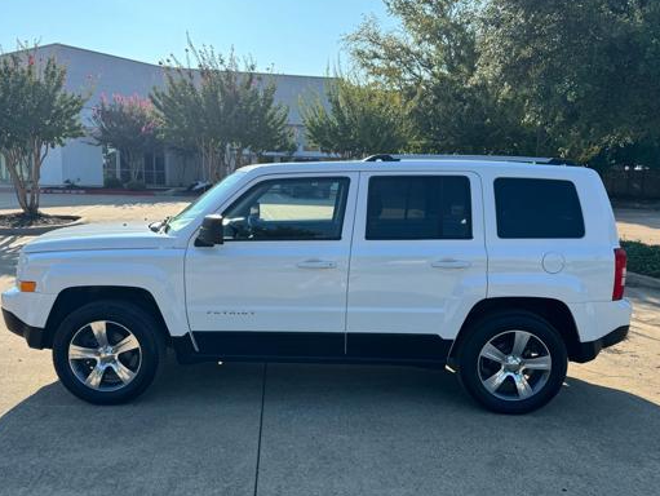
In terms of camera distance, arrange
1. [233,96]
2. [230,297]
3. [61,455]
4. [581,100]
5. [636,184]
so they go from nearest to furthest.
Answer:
1. [61,455]
2. [230,297]
3. [581,100]
4. [233,96]
5. [636,184]

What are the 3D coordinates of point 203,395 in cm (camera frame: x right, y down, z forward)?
(-102, 119, 493)

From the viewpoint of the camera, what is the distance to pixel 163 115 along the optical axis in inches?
872

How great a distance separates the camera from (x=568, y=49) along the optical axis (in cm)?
1032

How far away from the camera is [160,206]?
1097 inches

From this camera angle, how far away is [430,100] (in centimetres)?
2084

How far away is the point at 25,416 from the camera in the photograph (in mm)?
4431

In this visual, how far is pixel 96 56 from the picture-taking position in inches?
1713

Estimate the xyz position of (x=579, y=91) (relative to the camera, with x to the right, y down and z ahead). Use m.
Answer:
(3.95, -2.48, 10.01)

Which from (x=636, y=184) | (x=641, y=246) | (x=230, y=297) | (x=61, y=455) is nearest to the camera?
(x=61, y=455)

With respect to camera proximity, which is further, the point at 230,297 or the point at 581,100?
the point at 581,100

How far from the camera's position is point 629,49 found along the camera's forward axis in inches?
385

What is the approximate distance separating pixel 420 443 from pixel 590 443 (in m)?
1.18

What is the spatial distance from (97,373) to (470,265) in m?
2.91

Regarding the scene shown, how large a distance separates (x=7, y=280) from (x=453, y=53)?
17.2 m

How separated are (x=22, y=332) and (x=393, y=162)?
3.13 meters

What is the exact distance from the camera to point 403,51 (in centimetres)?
2527

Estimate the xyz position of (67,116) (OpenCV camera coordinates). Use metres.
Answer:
(-7.28, -3.63, 17.23)

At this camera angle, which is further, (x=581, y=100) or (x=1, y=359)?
(x=581, y=100)

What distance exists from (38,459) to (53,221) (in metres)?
15.3

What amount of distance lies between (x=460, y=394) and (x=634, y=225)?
64.4 ft

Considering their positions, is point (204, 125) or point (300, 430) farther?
point (204, 125)

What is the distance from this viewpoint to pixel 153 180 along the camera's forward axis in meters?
47.0
